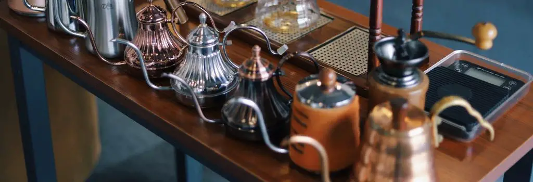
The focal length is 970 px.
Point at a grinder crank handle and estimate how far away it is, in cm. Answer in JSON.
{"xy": [478, 33], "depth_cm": 138.2}
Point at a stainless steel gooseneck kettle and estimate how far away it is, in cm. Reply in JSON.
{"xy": [199, 69], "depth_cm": 159.1}
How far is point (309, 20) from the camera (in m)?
1.92
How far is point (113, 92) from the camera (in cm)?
171.4
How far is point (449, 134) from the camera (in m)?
1.53
